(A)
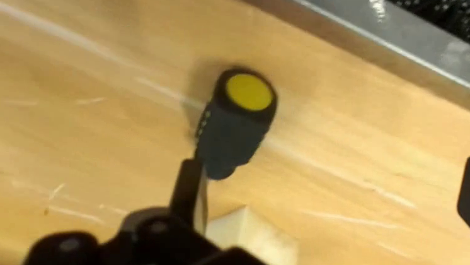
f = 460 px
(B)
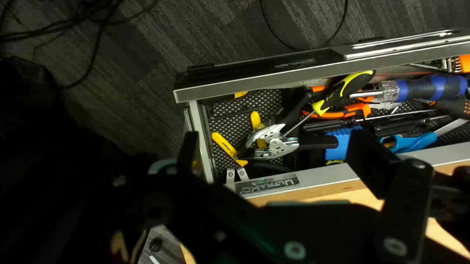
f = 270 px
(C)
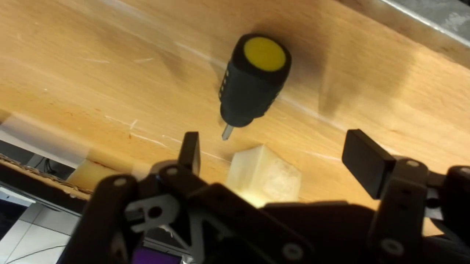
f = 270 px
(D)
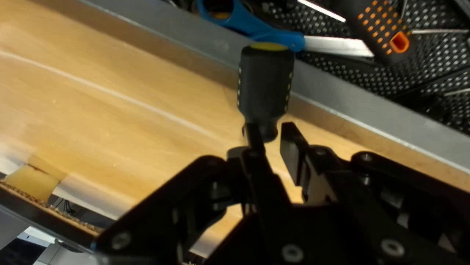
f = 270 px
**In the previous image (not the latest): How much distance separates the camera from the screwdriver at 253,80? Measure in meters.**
0.140 m

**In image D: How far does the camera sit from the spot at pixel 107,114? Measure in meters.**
0.265 m

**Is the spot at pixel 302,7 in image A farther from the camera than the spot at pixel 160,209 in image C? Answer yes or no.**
Yes

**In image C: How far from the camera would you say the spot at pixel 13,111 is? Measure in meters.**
0.351 m

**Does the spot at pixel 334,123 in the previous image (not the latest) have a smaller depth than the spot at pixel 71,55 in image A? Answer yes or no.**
Yes

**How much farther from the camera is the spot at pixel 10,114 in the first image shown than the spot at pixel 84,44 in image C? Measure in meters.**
0.083 m

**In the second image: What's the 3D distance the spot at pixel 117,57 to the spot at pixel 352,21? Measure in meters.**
0.881 m

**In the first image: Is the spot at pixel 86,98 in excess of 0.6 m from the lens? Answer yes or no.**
No

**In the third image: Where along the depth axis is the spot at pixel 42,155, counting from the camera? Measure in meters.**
0.475 m

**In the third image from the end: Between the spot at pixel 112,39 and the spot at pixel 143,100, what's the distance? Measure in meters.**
0.250 m

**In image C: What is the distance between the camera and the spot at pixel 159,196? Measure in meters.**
0.102 m

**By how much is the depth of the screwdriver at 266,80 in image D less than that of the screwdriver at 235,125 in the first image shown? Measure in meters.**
0.069 m

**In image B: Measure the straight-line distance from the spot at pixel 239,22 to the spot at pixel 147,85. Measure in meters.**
0.433 m

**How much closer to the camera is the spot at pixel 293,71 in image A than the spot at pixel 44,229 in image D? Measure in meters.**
0.173 m

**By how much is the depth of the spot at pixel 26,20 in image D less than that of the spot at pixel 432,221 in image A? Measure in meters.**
0.077 m

